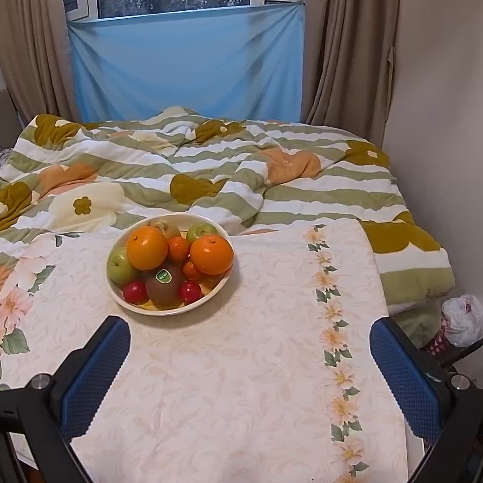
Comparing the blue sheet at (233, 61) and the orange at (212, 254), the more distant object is the blue sheet.
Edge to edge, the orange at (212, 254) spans 5.8 cm.
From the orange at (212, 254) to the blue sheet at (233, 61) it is 134.9 cm.
